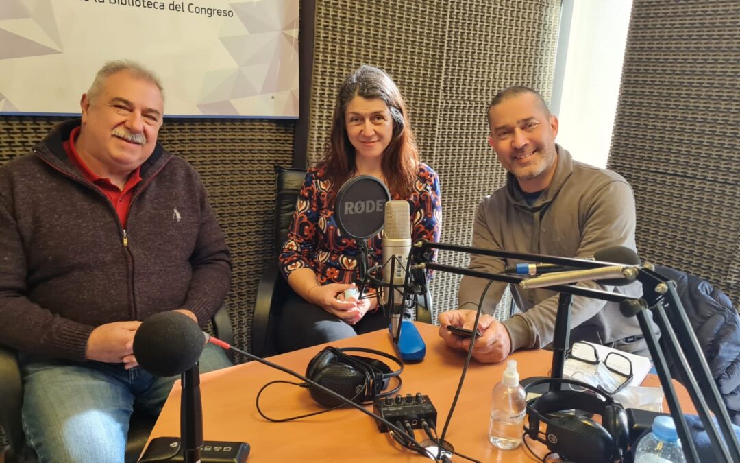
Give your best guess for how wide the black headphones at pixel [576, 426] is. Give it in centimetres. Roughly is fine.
Approx. 18 centimetres.
